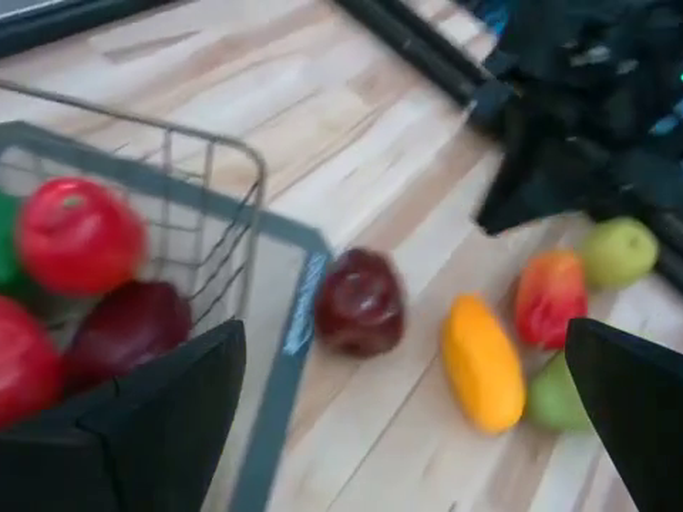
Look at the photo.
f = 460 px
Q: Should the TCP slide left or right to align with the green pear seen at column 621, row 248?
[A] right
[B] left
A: [A]
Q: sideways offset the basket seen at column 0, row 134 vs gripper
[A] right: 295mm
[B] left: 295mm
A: [B]
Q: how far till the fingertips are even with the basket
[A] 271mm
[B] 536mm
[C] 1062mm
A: [A]
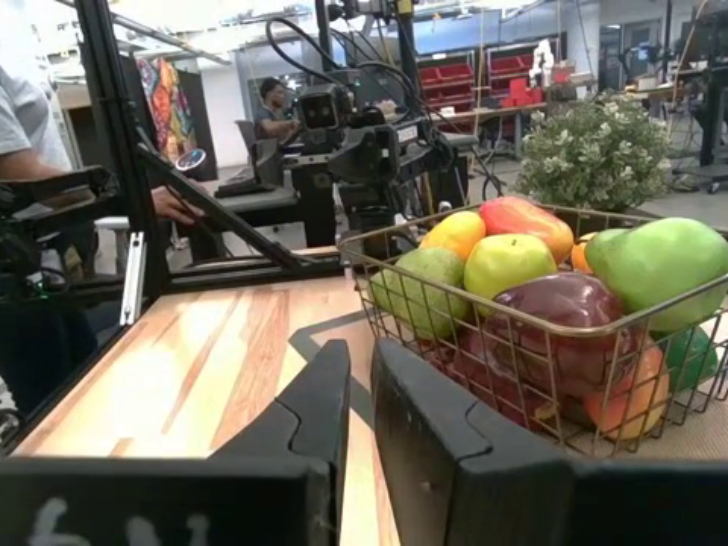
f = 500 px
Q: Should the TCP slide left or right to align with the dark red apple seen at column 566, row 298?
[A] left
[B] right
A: [B]
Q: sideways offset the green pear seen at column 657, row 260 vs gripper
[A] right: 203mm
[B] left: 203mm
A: [A]
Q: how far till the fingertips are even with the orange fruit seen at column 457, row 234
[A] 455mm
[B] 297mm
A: [B]
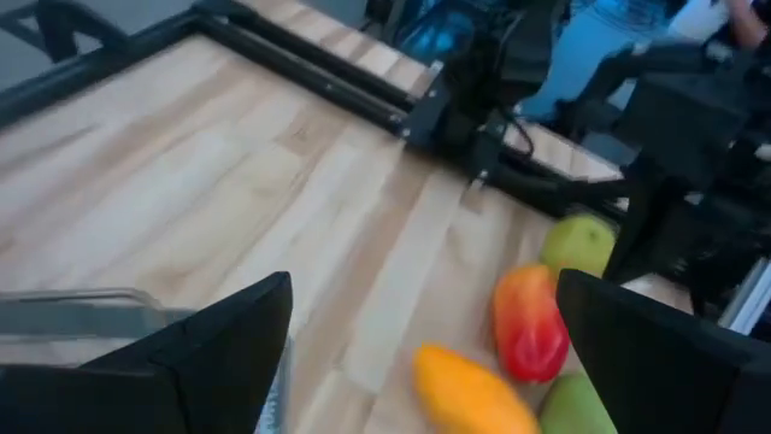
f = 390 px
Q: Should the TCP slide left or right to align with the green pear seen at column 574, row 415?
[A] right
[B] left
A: [A]
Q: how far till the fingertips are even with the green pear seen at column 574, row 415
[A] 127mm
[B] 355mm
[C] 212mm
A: [A]
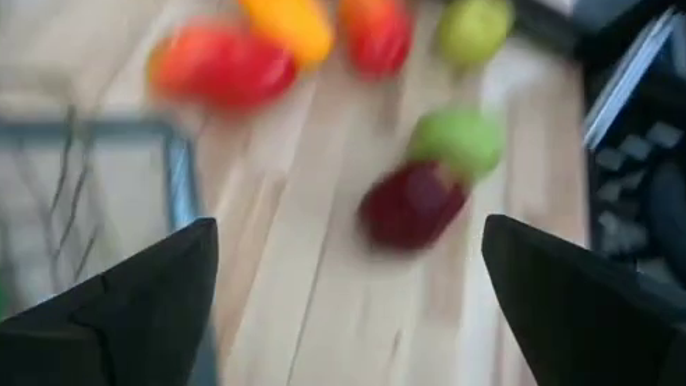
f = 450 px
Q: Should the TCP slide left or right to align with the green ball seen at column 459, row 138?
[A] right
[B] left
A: [A]
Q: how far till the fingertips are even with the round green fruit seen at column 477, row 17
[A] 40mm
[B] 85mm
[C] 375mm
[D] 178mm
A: [C]
